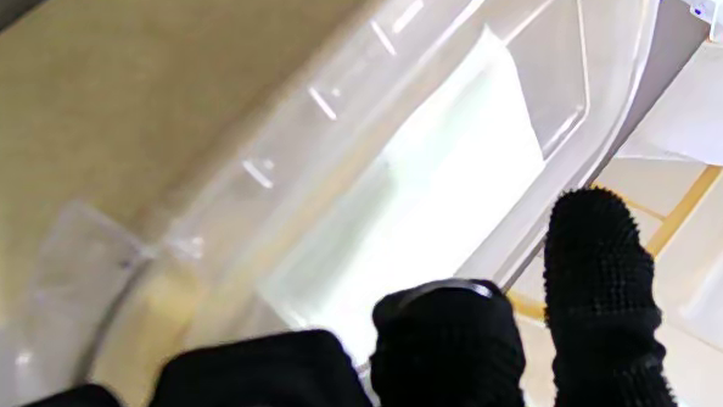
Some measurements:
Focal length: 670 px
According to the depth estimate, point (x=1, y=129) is 0.11 m from the camera.
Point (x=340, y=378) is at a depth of 0.06 m.
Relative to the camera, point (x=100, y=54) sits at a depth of 0.11 m.
